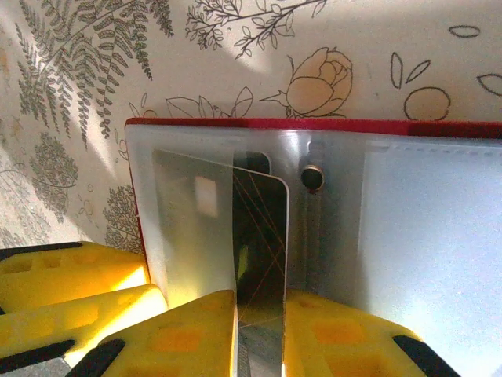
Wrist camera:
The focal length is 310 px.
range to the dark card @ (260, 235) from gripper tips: 2.6cm.
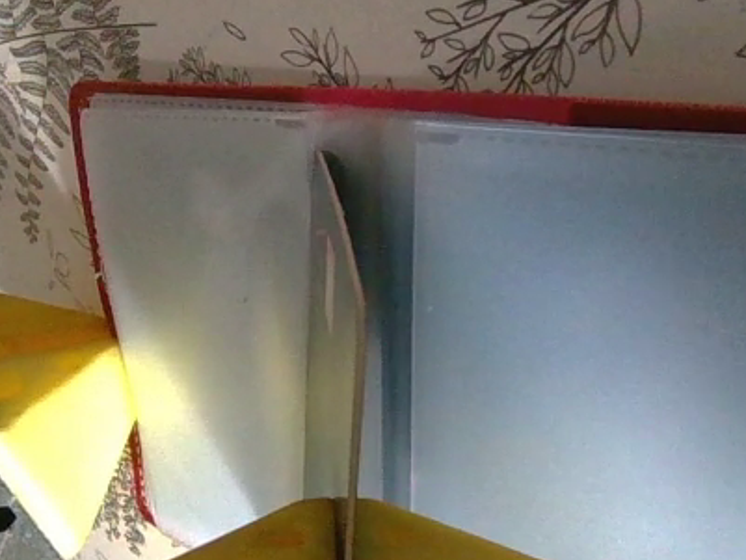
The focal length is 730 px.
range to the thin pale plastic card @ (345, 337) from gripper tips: 2.9cm.
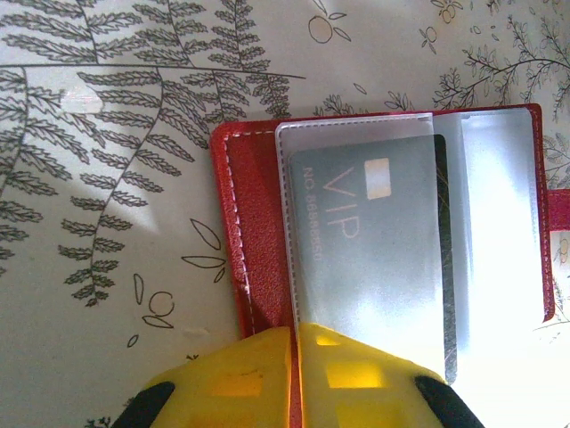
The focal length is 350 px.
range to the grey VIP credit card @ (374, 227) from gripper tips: 4.0cm.
